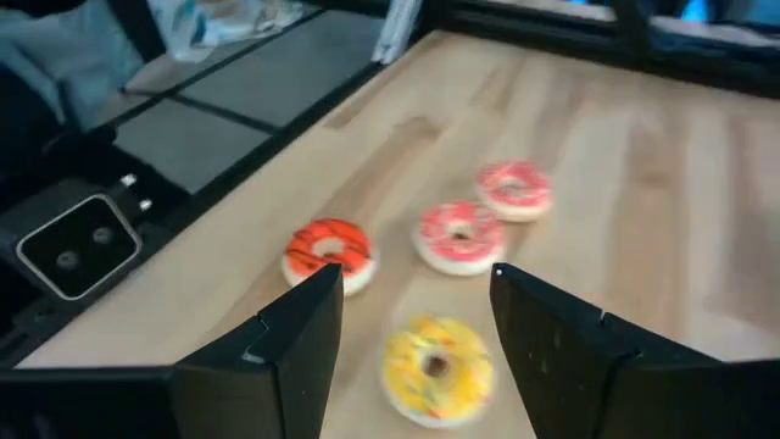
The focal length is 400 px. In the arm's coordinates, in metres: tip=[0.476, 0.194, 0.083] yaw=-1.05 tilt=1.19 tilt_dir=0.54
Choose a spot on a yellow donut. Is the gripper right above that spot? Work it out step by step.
Yellow donut: pixel (440, 365)
Where the gripper would land: (421, 398)
Gap right in the image ≈ 0.009 m
Gap up in the image ≈ 0.016 m
Image right, in the arm's axes = (cos(yaw), sin(yaw)) = (cos(-1.05), sin(-1.05)) = (0.498, -0.867)
Image up, in the arm's axes = (-sin(yaw), cos(yaw)) = (0.867, 0.498)
Move = gap right × image right + gap up × image up = 0.009 × (0.498, -0.867) + 0.016 × (0.867, 0.498) = (0.018, 0.000) m
Target = tip + move = (0.476, 0.194) + (0.018, 0.000) = (0.494, 0.194) m
Distance to move = √(0.018² + 0.000²) = 0.018 m
Lined up (within 0.02 m)? 0.018 < 0.02, so yes
